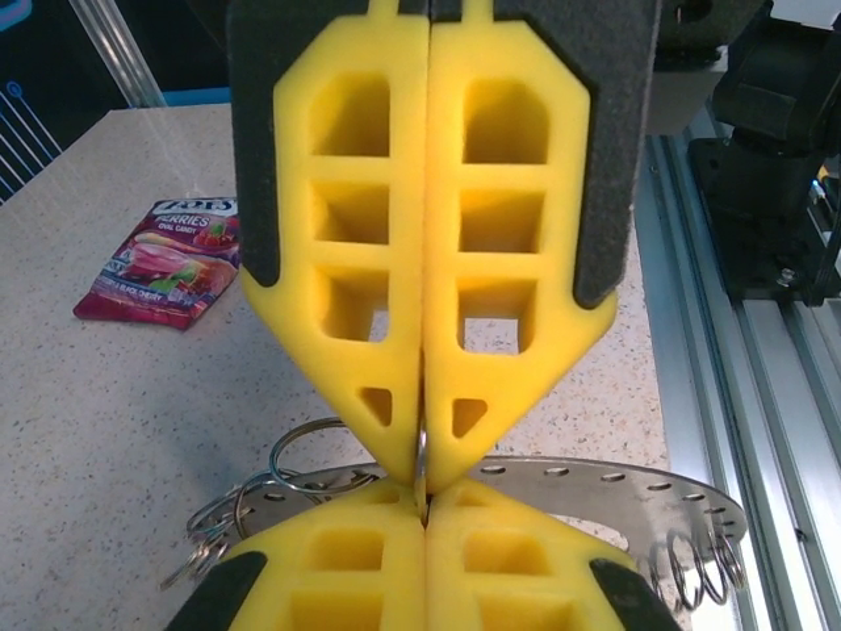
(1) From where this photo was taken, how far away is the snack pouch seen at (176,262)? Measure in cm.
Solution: 43.6 centimetres
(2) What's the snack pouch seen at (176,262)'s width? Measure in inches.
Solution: 5.6 inches
